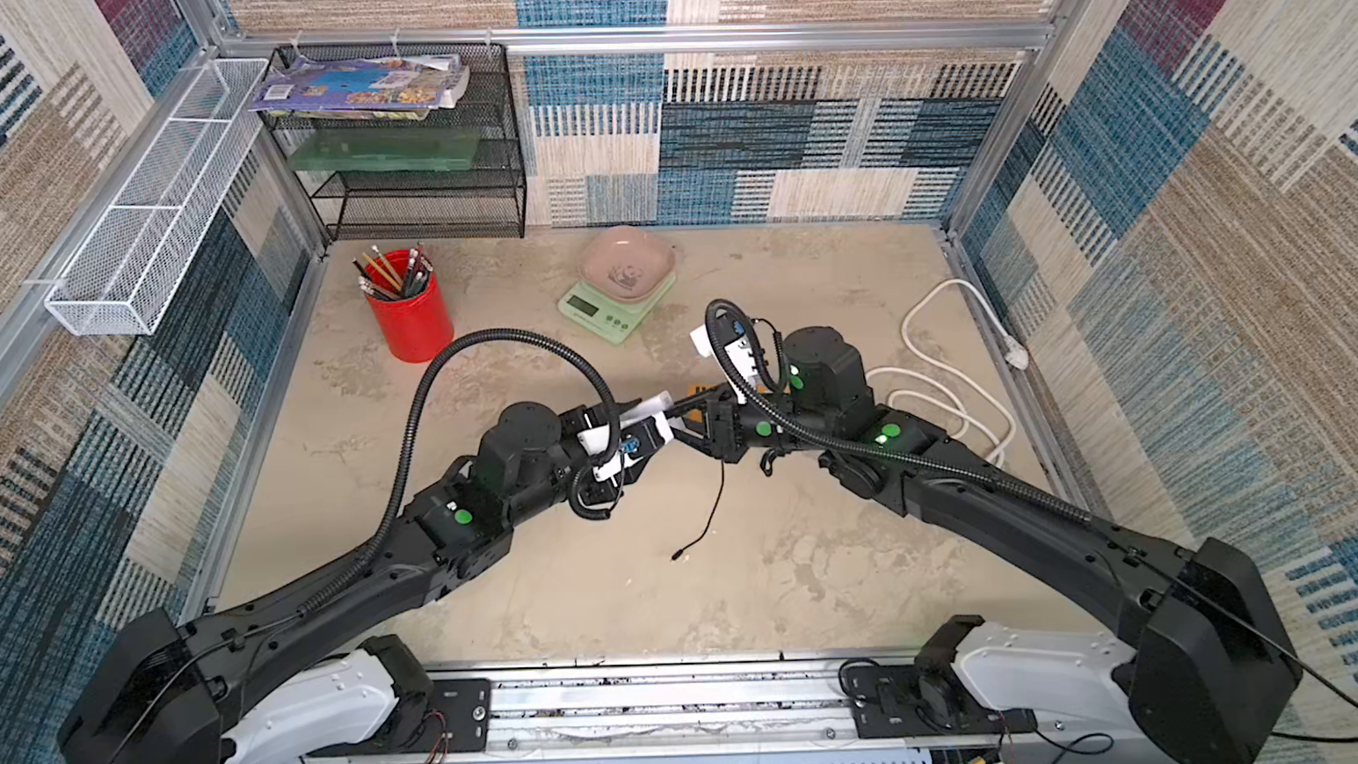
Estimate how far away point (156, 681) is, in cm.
46.0
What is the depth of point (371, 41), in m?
0.93
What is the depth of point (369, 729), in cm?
62.0
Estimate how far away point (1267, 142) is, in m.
0.67
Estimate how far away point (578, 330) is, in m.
1.08
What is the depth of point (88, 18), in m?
0.74
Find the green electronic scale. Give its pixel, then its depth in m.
(613, 322), 1.079 m
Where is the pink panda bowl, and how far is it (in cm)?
(626, 263), 112.4 cm
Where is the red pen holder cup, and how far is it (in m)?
(403, 291), 1.002 m
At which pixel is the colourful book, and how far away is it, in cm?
(380, 88), 83.0 cm
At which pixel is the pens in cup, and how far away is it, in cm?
(389, 273), 99.7 cm
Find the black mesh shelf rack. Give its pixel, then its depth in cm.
(413, 139), 104.9 cm
